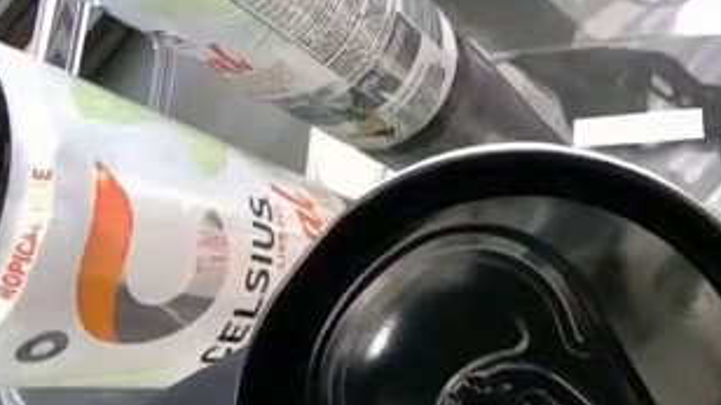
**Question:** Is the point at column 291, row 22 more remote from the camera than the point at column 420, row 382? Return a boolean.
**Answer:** True

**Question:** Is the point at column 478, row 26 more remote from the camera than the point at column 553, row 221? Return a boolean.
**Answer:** True

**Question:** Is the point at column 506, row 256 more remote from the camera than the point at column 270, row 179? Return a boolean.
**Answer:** False

